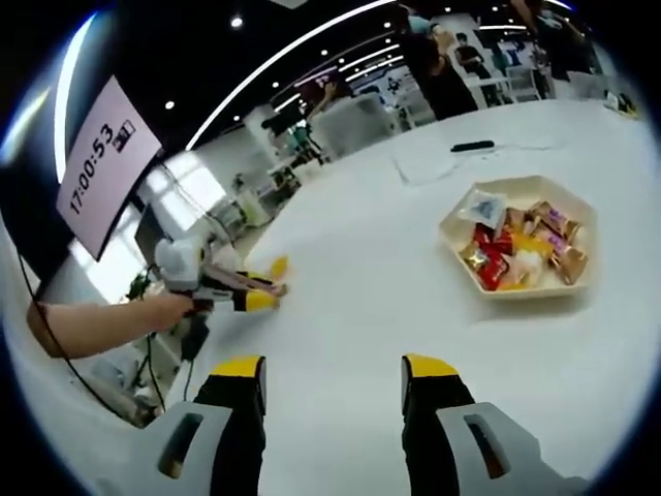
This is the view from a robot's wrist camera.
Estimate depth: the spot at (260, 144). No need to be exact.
481 centimetres

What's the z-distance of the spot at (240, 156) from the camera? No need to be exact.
458 centimetres

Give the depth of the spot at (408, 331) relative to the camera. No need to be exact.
20 centimetres

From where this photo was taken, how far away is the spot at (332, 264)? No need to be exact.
37 centimetres

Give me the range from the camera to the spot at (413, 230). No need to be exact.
31 centimetres

